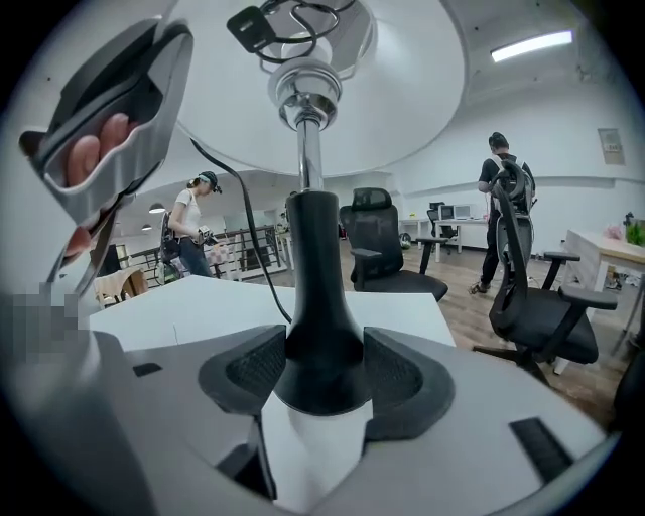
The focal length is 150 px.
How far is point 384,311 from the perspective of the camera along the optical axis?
24.4cm

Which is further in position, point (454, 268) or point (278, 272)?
point (278, 272)

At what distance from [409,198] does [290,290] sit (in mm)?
4646

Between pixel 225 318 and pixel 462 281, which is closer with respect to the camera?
pixel 225 318

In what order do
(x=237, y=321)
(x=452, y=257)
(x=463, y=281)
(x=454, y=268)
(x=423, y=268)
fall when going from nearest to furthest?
1. (x=237, y=321)
2. (x=423, y=268)
3. (x=463, y=281)
4. (x=454, y=268)
5. (x=452, y=257)

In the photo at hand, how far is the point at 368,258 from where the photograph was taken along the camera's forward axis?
716 millimetres

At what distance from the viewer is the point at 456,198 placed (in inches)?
107.87

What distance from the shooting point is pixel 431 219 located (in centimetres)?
280.1

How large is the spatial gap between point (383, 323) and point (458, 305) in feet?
5.471

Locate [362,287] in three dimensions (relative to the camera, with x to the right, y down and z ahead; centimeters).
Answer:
(24.3, 22.2, 93.8)

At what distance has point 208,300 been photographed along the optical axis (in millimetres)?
363

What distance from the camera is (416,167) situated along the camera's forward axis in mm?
3358

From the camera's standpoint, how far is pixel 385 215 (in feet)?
3.848

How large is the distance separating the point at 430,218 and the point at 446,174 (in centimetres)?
118.2

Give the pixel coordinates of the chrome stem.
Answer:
(305, 165)

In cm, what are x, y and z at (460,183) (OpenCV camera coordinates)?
(295.8, -149.8, 249.6)

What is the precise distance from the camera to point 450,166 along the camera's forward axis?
254.3cm

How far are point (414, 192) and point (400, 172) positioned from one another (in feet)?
2.417
